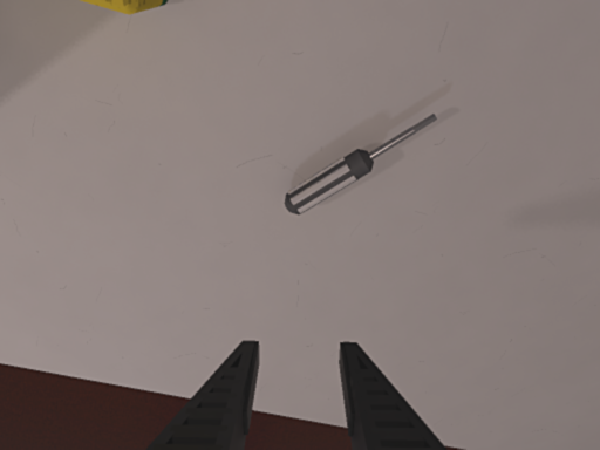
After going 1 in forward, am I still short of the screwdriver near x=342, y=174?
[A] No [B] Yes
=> B
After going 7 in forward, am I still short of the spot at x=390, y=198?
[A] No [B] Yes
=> A
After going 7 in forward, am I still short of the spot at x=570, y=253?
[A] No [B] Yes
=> A
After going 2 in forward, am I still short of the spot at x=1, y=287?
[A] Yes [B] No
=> A
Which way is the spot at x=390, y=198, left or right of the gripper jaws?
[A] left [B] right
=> B
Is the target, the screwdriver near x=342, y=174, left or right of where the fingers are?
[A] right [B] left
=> A
